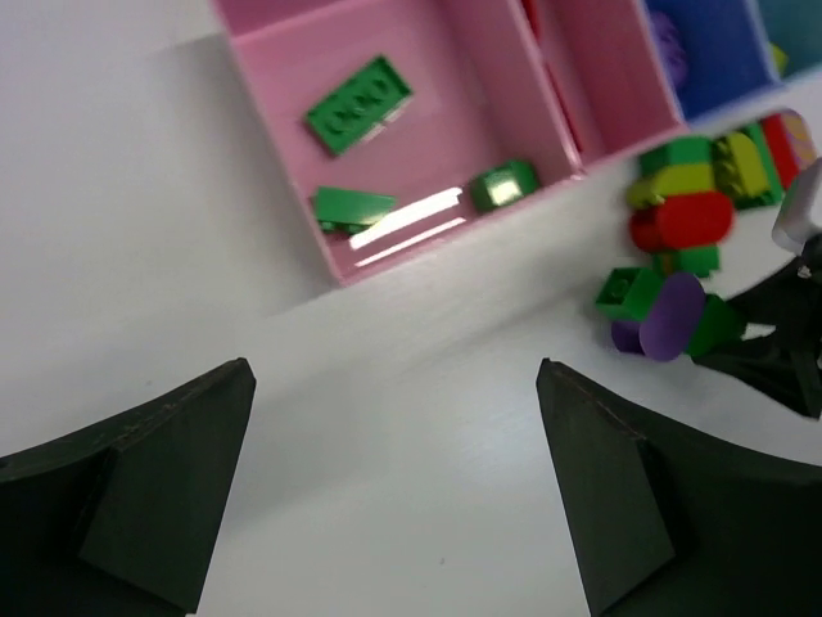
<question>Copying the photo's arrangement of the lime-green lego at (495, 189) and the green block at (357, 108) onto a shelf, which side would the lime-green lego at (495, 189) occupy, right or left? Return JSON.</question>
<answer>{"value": "right"}</answer>
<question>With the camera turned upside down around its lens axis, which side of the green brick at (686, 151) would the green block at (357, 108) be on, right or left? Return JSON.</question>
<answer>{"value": "right"}</answer>
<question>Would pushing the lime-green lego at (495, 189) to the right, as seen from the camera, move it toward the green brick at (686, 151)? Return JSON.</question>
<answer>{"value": "yes"}</answer>
